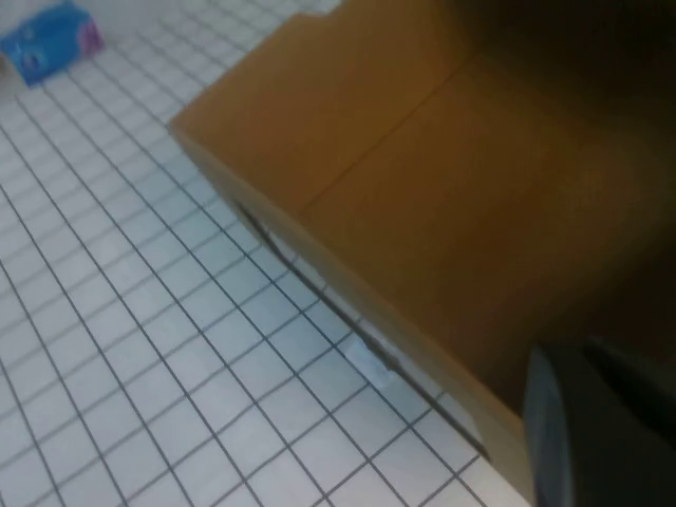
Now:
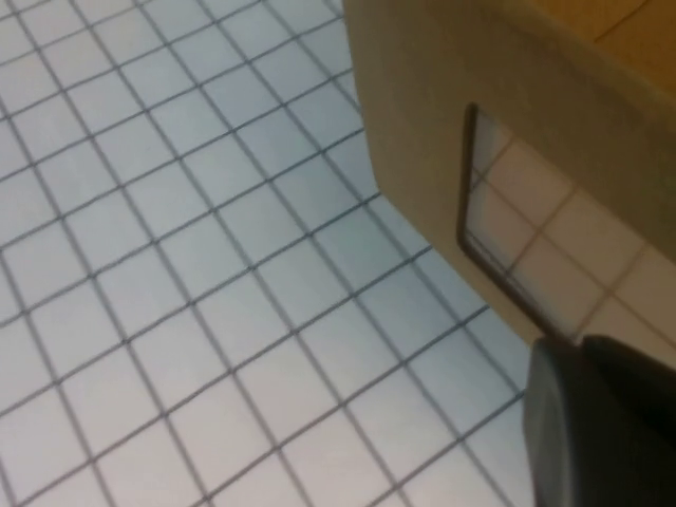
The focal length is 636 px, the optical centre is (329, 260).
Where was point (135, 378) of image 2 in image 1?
[171, 381]
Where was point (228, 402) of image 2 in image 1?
[229, 387]
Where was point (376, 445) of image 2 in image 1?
[321, 400]
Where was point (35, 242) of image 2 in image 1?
[107, 310]
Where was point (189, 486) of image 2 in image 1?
[206, 437]
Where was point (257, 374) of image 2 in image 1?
[246, 369]
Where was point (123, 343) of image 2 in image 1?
[163, 362]
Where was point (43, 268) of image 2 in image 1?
[113, 325]
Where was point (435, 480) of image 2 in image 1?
[357, 415]
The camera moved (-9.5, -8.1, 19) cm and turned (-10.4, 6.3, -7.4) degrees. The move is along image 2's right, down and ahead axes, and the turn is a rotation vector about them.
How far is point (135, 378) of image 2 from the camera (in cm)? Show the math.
Match in image 1: (171, 381)
Lens distortion: small
Without the rotation = (171, 381) rotated by (10.4, -6.3, 7.4) degrees = (90, 240)
Disparity in y = 240 - 378 = -138 px
Pixels from centre = 240 - 260 = -20 px
Depth = (focal length × move down - pixels from centre × move ahead) / disparity = (636 × (-8.1) - (-20) × 19) / (-138) = (-5151.6 - (-380)) / (-138) = -4771.6 / (-138) = 34.6 cm
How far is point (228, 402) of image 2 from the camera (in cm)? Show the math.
Match in image 1: (229, 387)
Lens distortion: small
Without the rotation = (229, 387) rotated by (10.4, -6.3, 7.4) degrees = (150, 253)
Disparity in y = 253 - 402 = -149 px
Pixels from centre = 253 - 260 = -7 px
Depth = (focal length × move down - pixels from centre × move ahead) / disparity = (636 × (-8.1) - (-7) × 19) / (-149) = (-5151.6 - (-133)) / (-149) = -5018.6 / (-149) = 33.7 cm
